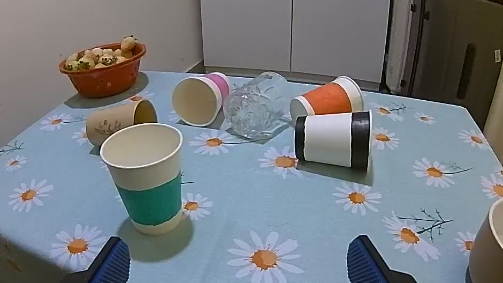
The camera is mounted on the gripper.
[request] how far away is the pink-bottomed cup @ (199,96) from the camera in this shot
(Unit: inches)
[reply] The camera is 18.7 inches from the pink-bottomed cup @ (199,96).
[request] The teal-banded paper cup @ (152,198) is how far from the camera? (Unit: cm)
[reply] I'd say 28.2 centimeters.
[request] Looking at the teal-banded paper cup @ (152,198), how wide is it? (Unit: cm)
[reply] 6.0 centimeters wide.
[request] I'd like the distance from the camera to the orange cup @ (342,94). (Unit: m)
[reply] Looks like 0.440 meters.
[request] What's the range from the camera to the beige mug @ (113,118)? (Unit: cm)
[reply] Somewhere near 41.0 centimeters.
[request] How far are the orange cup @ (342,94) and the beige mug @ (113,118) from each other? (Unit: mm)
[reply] Roughly 314 millimeters.
